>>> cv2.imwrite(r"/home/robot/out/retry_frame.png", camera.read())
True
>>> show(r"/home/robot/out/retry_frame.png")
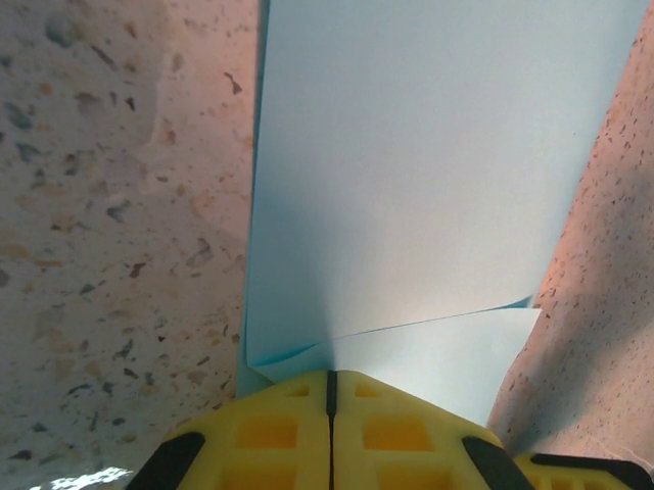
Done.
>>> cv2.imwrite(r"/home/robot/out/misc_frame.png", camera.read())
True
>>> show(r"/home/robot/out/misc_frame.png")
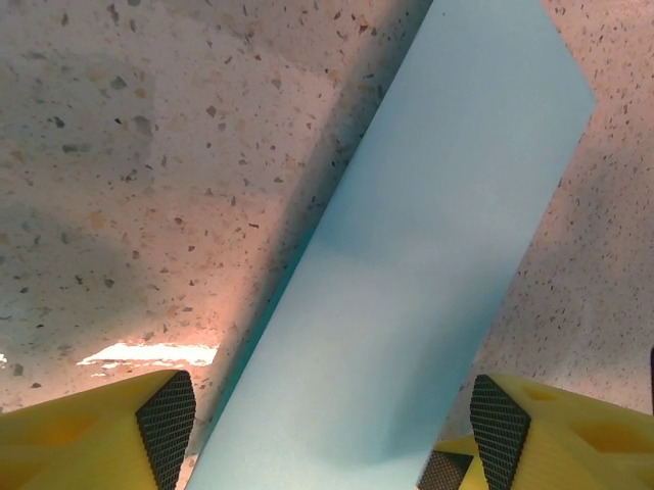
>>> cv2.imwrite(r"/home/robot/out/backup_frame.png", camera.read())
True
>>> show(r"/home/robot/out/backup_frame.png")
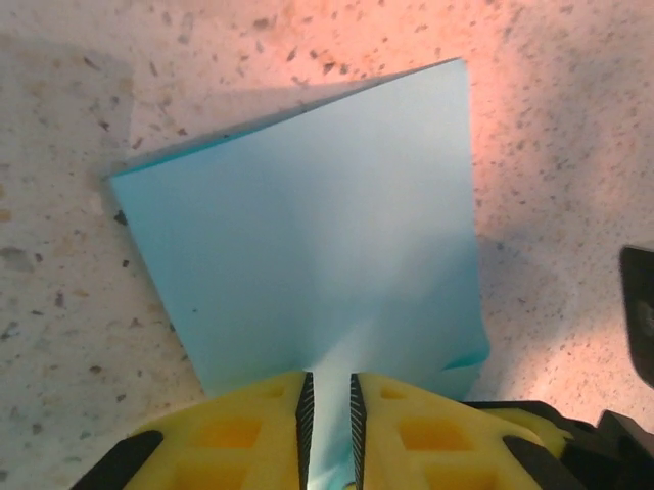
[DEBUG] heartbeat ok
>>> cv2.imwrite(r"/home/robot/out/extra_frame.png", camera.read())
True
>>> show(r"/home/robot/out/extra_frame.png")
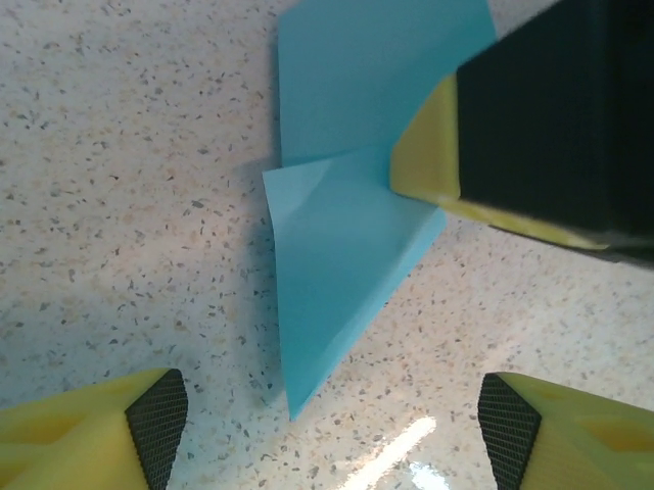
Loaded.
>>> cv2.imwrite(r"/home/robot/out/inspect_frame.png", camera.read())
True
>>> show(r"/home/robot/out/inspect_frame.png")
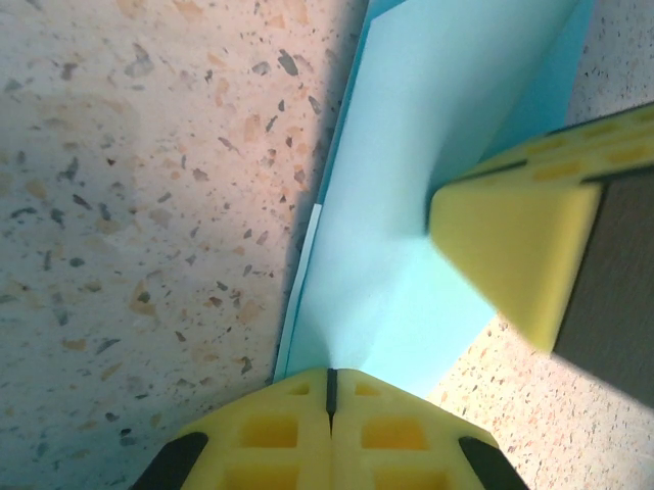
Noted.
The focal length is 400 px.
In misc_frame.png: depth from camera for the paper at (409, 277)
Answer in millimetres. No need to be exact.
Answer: It's about 138 mm away.
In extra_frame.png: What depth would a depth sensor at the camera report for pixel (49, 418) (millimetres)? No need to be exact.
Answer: 70 mm or so.
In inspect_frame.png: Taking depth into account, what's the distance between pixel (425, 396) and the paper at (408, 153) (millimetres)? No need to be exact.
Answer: Close to 72 mm.
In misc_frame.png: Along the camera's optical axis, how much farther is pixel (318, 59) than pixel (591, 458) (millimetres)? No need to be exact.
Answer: 56 mm farther.
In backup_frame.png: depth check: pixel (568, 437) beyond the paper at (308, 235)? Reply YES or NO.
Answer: YES
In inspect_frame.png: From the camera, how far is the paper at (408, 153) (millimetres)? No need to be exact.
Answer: It's 93 mm away.
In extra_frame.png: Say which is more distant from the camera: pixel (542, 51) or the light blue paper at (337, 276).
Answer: The light blue paper at (337, 276) lies farther out.
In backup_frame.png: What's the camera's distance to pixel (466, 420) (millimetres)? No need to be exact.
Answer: It's about 67 mm away.
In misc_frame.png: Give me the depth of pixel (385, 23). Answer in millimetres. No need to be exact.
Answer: It's roughly 120 mm from the lens.
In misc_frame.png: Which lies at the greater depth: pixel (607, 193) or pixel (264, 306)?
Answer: That would be pixel (607, 193).
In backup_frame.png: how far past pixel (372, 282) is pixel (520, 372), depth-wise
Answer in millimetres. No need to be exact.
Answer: Roughly 67 mm farther from the camera.
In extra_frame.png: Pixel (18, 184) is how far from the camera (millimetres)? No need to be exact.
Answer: Roughly 149 mm.
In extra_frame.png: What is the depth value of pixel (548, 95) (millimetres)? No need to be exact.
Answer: That's 90 mm.
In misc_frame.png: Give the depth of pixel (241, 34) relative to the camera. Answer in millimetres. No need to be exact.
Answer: 101 mm.
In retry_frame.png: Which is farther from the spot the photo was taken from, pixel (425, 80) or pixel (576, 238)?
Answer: Pixel (576, 238) is further.
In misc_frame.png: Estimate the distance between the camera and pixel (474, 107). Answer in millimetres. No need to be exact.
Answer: Around 136 mm.
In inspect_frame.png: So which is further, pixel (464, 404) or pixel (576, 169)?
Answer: Pixel (464, 404) is more distant.
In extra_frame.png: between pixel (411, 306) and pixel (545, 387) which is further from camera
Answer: Pixel (411, 306) lies farther out.
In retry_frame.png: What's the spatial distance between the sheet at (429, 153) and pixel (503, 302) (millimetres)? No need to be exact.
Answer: approx 66 mm
